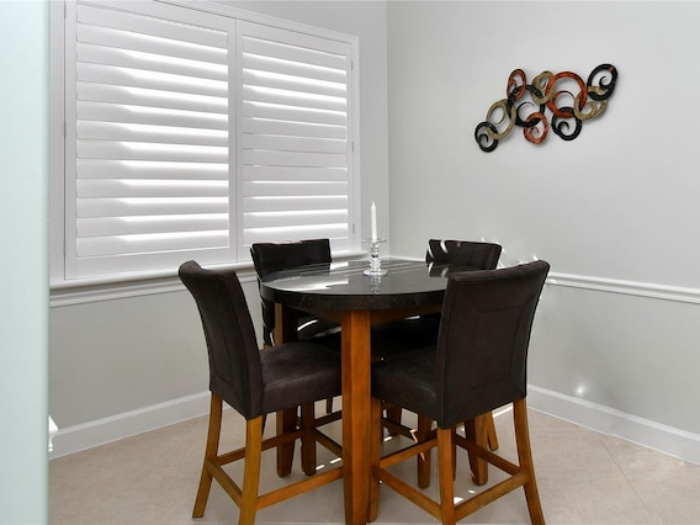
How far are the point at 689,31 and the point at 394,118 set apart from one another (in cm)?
198

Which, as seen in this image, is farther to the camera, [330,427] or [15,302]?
[330,427]

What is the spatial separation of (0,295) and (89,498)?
2.20 m

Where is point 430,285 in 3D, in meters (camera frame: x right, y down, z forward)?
(0.31, 0.09, 1.94)

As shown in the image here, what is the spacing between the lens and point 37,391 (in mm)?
388

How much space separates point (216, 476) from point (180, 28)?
238 centimetres

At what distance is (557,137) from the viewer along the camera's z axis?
279 cm

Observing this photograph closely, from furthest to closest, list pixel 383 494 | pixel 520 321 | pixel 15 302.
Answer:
pixel 383 494 > pixel 520 321 > pixel 15 302

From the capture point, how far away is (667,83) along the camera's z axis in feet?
7.64

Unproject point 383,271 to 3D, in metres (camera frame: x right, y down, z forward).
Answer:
(0.16, 0.04, 2.32)

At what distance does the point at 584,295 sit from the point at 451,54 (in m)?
1.80

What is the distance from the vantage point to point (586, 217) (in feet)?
8.86

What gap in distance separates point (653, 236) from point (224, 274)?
6.74 feet

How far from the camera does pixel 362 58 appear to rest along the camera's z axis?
3714 mm

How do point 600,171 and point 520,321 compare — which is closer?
point 520,321

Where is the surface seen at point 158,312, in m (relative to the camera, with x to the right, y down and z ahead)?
(-1.09, 0.28, 2.89)

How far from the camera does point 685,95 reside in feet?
7.45

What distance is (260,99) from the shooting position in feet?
10.5

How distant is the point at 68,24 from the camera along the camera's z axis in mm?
2508

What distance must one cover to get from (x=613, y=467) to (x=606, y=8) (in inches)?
88.3

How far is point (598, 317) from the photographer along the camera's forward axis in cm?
269

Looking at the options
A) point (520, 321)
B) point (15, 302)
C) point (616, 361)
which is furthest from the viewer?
point (616, 361)

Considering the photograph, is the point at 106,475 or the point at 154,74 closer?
the point at 106,475
